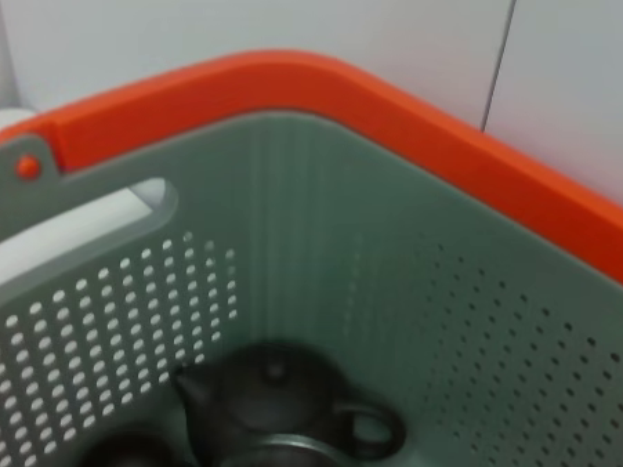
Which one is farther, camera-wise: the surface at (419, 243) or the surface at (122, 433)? the surface at (122, 433)
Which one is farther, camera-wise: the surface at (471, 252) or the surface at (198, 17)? the surface at (198, 17)
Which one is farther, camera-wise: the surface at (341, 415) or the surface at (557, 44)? the surface at (341, 415)
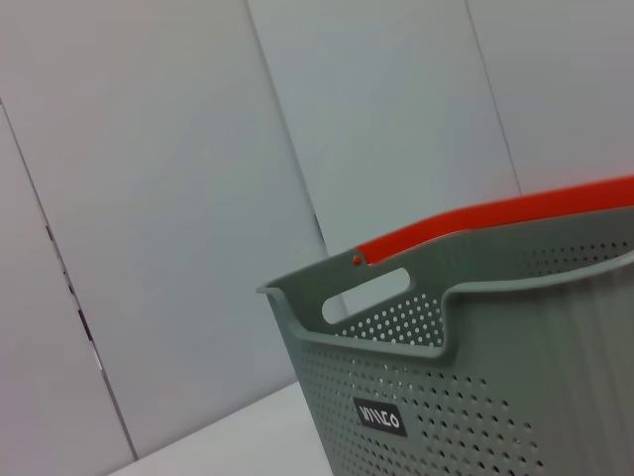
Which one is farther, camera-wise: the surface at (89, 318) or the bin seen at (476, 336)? the surface at (89, 318)
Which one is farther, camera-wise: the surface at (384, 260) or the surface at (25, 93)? the surface at (25, 93)
